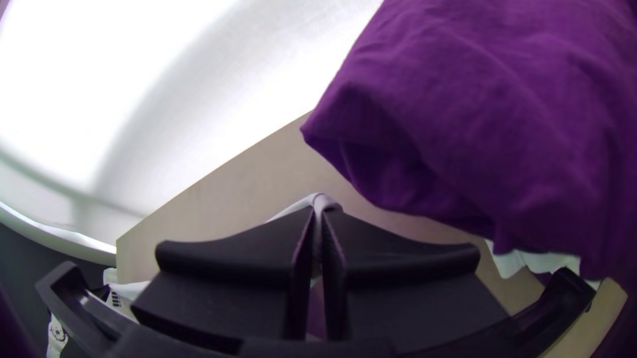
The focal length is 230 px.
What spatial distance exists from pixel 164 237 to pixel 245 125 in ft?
0.898

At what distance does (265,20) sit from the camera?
0.250 m

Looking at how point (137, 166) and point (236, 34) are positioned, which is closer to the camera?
point (236, 34)

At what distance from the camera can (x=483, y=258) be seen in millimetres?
138

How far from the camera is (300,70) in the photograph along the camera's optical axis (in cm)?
32.6

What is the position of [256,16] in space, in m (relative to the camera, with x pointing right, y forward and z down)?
(-0.078, 0.241, -0.169)

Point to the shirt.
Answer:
(320, 201)

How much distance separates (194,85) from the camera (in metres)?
0.295

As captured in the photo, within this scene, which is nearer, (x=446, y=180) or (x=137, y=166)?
(x=446, y=180)

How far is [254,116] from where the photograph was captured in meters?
0.366

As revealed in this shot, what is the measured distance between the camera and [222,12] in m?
0.222

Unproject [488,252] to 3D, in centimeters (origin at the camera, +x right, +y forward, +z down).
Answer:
(14.2, 13.7, 8.4)

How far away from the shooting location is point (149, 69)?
0.788 feet

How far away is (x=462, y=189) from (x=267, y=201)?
23.0 cm

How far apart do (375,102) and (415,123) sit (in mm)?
16

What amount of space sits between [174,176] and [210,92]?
10.14 inches

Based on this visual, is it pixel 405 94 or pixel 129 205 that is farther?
pixel 129 205

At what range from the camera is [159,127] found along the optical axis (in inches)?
13.01
